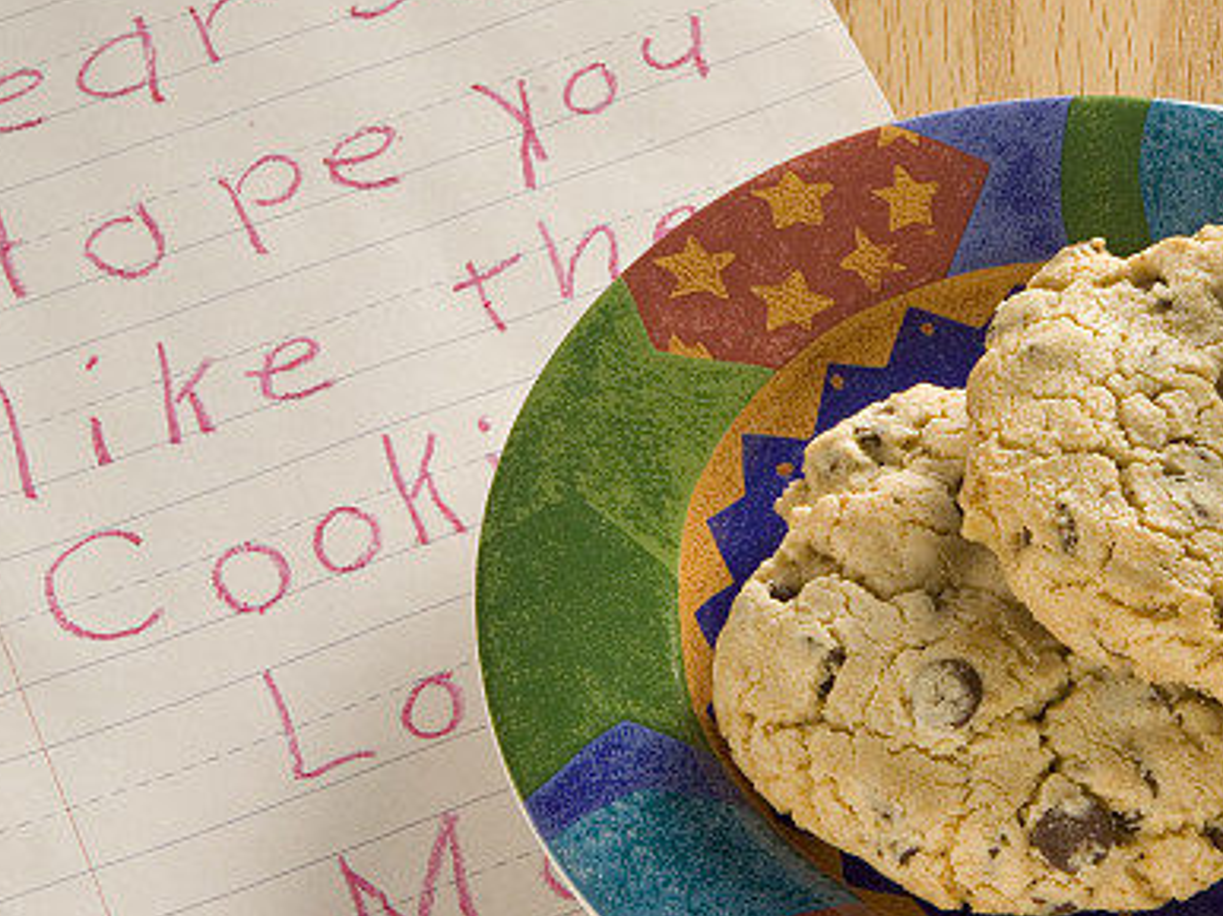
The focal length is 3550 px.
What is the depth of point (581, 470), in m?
0.54
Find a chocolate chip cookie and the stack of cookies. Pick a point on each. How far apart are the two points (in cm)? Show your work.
Chocolate chip cookie: pixel (967, 705), depth ≈ 50.2 cm
Stack of cookies: pixel (1132, 578), depth ≈ 48.9 cm
Gap across the image ≈ 2.9 cm
Depth gap = 50.2 − 48.9 = 1.3 cm
Total distance = √(gap across the image² + depth gap²) = √(2.9² + 1.3²) = 3.2 cm
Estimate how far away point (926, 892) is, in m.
0.51
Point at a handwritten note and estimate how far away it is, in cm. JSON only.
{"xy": [248, 353], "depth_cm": 60.9}
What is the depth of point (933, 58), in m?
0.63
